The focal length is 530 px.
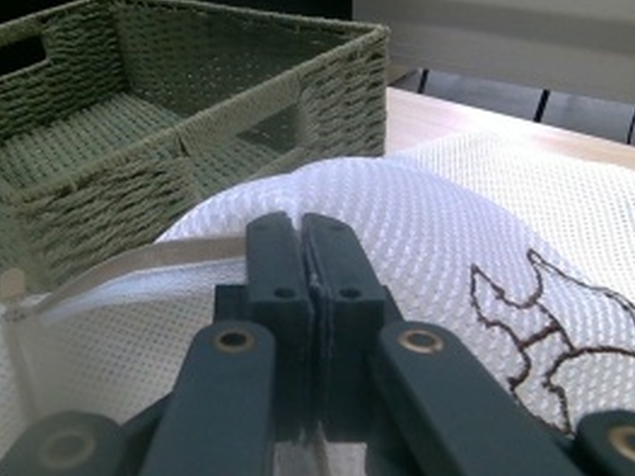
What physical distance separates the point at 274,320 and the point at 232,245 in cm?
6.9

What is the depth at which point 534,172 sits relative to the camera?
1.182 feet

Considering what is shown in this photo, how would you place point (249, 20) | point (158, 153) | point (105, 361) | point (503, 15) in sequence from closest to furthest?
point (105, 361), point (158, 153), point (249, 20), point (503, 15)

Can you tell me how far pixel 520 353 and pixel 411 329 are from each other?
100 millimetres

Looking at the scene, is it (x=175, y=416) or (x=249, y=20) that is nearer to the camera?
(x=175, y=416)

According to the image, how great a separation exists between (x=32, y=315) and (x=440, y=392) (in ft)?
0.391

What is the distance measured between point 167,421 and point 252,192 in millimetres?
115

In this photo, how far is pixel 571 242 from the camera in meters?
0.323

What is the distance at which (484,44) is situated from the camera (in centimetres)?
161.3

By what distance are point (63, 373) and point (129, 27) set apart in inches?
20.42

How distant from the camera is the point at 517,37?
1.550 meters

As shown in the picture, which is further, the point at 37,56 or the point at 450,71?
the point at 450,71

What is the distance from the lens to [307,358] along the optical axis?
0.082 m

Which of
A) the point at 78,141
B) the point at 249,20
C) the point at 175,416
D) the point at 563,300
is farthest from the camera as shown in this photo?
the point at 78,141

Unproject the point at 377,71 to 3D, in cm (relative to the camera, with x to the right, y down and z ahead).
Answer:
(4.0, -11.3, 36.2)

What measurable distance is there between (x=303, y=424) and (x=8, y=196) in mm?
187

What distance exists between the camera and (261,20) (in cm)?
41.7

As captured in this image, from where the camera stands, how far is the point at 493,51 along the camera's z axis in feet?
5.279

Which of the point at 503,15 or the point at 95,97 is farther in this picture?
the point at 503,15

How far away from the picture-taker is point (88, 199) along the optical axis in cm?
23.1

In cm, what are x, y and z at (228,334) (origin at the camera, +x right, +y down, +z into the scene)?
(-1.2, 1.3, 7.1)

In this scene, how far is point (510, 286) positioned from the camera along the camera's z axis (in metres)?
0.178

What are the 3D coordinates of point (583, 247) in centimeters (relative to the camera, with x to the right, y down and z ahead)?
(15.0, 0.5, 32.1)
